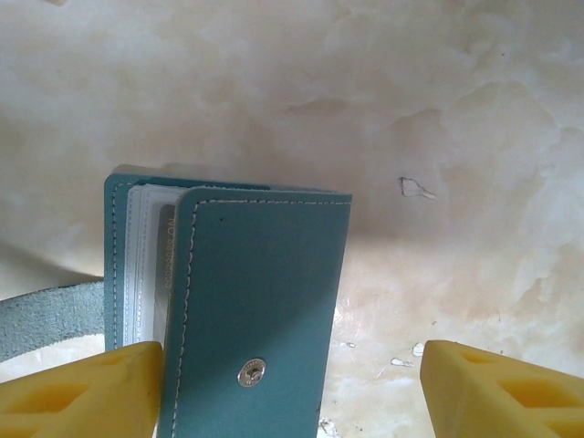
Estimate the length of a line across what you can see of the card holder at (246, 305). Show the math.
Actual size ≈ 8.4 cm
Opposite edges: (104, 302), (331, 321)
Size in pixels = √((331 − 104)² + (321 − 302)²) = 228 px
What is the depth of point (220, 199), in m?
0.084
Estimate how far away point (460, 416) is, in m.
0.074
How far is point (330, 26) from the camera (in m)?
0.124
